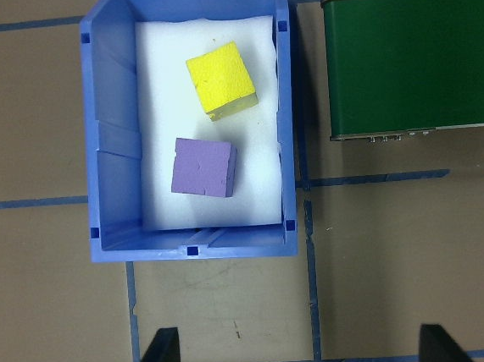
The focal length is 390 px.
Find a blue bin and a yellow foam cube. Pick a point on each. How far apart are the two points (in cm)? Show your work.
Blue bin: pixel (119, 238), depth ~ 41.8 cm
Yellow foam cube: pixel (219, 74), depth ~ 41.2 cm
Gap in the image plane ~ 20.4 cm
Depth gap = 41.8 - 41.2 = 0.6 cm
Distance = sqrt(gap in the image plane**2 + depth gap**2) = sqrt(20.4**2 + 0.6**2) = 20.4 cm
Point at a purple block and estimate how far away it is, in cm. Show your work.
Pixel: (204, 165)
Edge pixels: (201, 194), (207, 140)
Size in the image = sqrt((207 - 201)**2 + (194 - 140)**2) = 54 px
True size ~ 5.8 cm
Distance from the camera = focal length * true size / size in the image = 390 * 5.8 / 54 = 41.9 cm
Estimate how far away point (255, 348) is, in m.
0.513
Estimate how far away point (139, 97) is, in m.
0.476
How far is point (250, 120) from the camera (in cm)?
47.1
